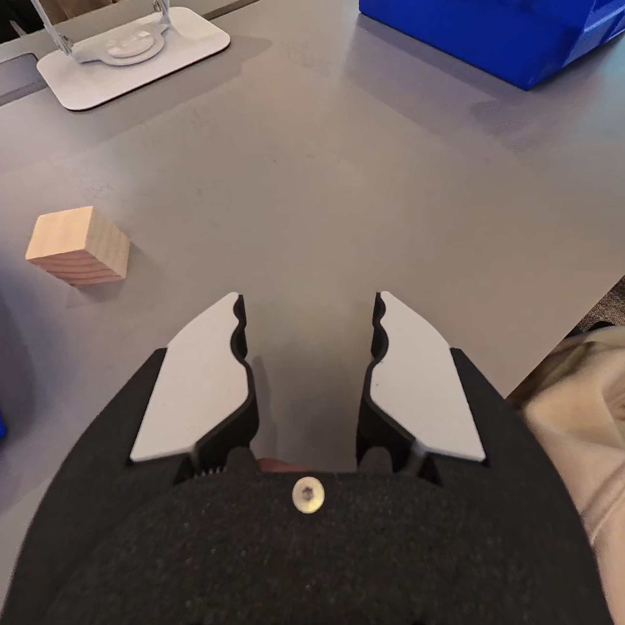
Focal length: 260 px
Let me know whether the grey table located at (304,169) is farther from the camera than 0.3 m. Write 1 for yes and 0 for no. 0
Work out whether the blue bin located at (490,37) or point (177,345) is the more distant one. blue bin located at (490,37)
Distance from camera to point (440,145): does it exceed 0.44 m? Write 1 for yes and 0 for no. 0
